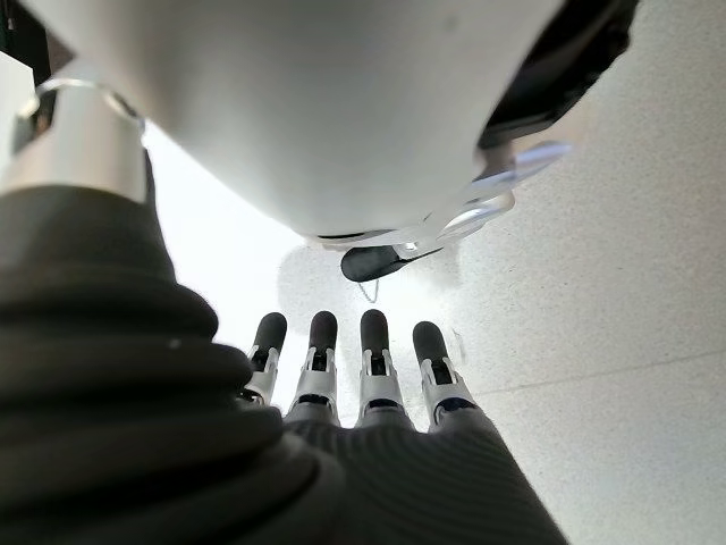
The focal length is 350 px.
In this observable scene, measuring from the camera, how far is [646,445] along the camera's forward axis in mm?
594

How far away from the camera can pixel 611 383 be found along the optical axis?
601 millimetres

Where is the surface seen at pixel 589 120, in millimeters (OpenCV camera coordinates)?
(424, -223, 619)

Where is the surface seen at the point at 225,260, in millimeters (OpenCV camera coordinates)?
(-207, 15, 651)

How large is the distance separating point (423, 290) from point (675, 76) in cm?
55.6

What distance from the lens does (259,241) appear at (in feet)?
2.124

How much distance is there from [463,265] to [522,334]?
14.9cm

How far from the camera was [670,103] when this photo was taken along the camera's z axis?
0.616 meters

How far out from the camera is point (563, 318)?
1.992 feet

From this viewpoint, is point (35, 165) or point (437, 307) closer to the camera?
point (35, 165)

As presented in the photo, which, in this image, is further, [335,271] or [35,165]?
[335,271]

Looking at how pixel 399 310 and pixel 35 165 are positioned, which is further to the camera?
pixel 399 310

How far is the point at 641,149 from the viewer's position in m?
0.614

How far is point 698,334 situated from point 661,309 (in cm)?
6.9

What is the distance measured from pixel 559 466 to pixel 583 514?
8.4cm

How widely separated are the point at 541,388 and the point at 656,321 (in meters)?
0.216

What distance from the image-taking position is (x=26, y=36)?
607mm

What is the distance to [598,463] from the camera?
59.6 centimetres

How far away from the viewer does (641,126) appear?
24.24 inches

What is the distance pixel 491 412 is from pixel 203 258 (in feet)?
1.856

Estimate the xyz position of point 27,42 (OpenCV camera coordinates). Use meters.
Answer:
(-0.516, -0.348, 0.606)
